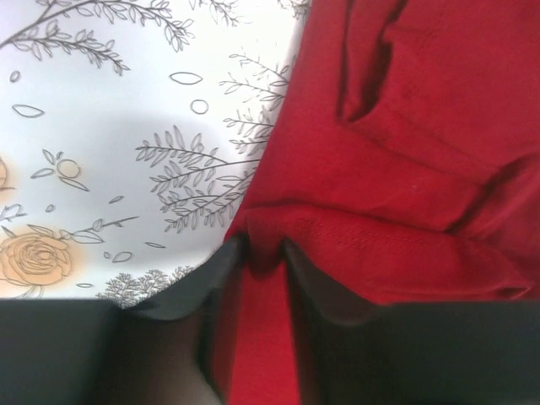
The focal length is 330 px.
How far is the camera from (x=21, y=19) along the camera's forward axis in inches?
4.06

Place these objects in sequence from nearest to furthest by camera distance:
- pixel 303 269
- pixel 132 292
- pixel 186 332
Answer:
pixel 186 332 → pixel 303 269 → pixel 132 292

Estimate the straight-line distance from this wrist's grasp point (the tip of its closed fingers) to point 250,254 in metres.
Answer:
0.006

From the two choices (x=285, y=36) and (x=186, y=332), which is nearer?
(x=186, y=332)

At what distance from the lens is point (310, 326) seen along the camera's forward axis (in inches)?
2.66

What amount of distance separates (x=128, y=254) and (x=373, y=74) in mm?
128

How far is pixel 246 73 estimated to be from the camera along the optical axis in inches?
4.93

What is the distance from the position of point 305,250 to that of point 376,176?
47 mm

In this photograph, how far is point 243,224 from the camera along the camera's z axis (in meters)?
0.145

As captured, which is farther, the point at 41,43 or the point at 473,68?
the point at 473,68

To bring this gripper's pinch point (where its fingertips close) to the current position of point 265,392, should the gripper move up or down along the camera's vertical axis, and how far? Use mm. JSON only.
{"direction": "down", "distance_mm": 86}

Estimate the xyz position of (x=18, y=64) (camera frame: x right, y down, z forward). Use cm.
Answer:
(-8.1, -4.6, 10.8)

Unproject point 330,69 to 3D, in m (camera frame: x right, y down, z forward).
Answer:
(0.026, -0.053, 0.129)

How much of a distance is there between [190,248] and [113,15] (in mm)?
95

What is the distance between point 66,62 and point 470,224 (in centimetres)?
19.2

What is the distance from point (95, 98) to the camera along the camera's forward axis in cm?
11.7

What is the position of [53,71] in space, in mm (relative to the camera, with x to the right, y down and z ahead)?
(-71, -45, 111)

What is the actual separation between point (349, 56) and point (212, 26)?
2.10 inches

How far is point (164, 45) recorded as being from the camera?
0.378 ft

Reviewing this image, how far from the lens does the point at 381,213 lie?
0.159 meters

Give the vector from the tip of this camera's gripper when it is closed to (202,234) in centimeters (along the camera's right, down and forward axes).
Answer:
(-2.6, -0.5, 0.1)

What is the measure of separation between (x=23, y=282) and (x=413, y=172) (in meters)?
0.180

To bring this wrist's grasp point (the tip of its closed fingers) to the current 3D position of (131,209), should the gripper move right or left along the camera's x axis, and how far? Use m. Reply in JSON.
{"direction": "left", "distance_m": 0.054}

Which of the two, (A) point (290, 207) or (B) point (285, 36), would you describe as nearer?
(B) point (285, 36)

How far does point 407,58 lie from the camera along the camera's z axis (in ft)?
0.430

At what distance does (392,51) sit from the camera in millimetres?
129

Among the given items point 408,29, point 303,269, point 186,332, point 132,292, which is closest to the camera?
point 186,332
